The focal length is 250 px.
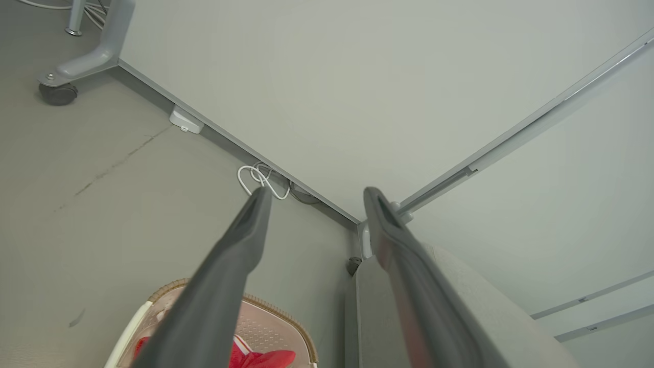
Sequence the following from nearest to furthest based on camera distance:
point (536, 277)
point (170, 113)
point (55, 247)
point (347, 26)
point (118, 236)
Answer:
point (55, 247), point (118, 236), point (347, 26), point (170, 113), point (536, 277)

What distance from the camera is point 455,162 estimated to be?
775mm

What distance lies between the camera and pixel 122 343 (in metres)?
0.257

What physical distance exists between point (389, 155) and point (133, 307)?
0.702 meters

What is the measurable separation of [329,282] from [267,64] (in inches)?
25.37

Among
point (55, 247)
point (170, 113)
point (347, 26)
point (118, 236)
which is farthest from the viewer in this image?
point (170, 113)

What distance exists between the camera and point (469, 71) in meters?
0.616

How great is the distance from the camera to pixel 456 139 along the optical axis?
72.9 cm

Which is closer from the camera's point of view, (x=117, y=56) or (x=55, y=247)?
(x=55, y=247)

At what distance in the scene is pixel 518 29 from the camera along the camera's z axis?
0.552 meters

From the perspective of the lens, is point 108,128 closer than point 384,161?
Yes

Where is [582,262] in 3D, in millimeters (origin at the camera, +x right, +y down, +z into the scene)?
(1078, 360, 1004)

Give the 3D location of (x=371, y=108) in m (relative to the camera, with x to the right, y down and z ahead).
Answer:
(0.122, -0.189, 0.686)

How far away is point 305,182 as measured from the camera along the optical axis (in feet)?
2.799

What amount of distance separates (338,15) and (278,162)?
0.447m

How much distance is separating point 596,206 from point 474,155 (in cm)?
51.8

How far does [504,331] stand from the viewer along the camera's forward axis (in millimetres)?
495

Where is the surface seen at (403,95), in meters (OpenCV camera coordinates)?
(0.201, -0.217, 0.659)

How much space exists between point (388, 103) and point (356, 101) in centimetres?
8.5

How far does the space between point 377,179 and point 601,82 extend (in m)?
0.635

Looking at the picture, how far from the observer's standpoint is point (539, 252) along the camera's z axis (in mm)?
985

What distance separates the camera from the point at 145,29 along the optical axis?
1.928 ft

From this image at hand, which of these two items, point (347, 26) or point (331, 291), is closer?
point (347, 26)
